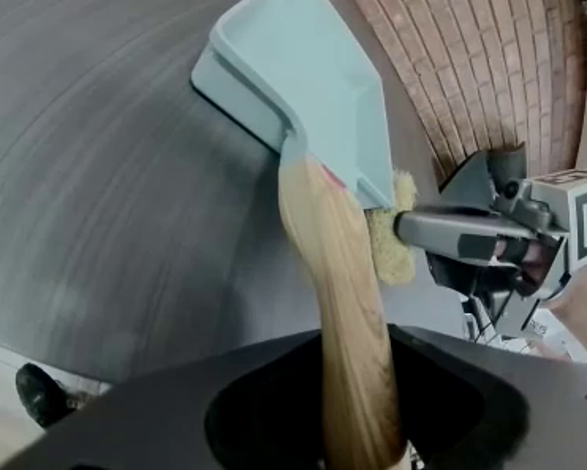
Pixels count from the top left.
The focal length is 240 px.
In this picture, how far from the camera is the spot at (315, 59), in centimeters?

19.3 cm

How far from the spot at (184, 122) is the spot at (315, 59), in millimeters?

161 mm

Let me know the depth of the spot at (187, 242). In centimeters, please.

9.4 cm

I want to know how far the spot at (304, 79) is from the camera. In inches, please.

6.7 in

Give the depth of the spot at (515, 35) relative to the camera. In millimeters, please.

367 mm

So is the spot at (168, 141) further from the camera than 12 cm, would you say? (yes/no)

no

